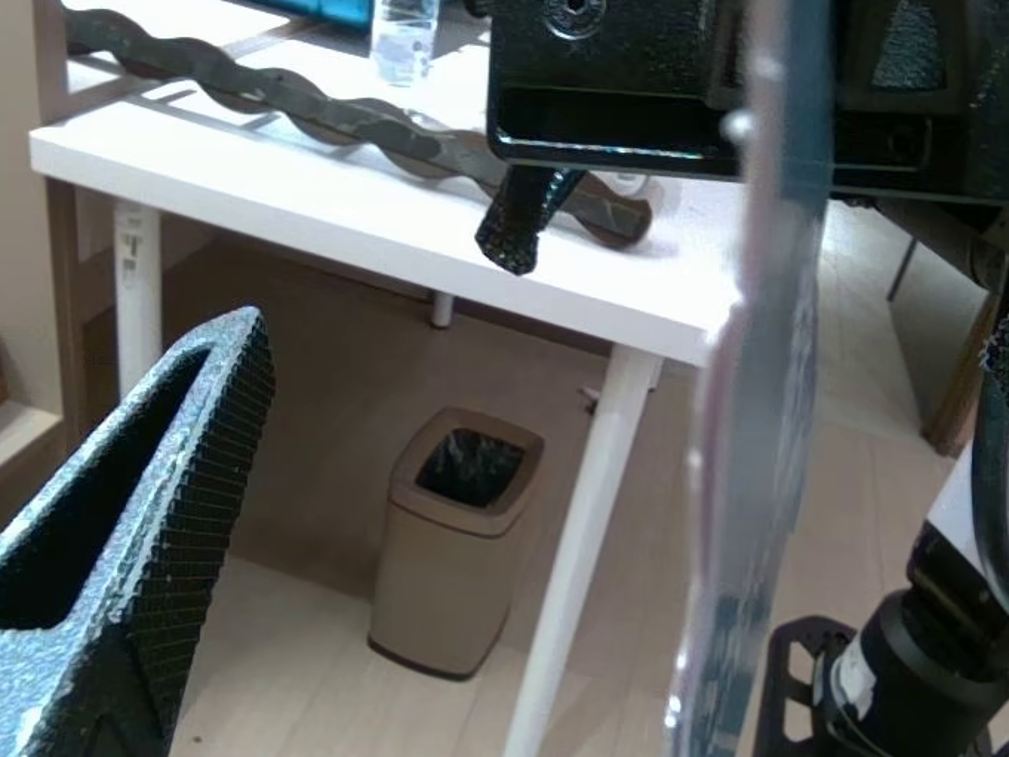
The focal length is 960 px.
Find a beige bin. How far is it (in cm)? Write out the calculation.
Pixel: (464, 480)
Endpoints: (432, 673), (476, 411)
Size in the image = √((476 - 432)² + (673 - 411)²) = 266 px
True size ≈ 35.5 cm
Depth = focal length · true size / size in the image = 960 · 35.5 / 266 = 128.1 cm
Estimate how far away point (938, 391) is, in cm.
223.4
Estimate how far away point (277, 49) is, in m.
1.05
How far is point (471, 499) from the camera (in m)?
1.26
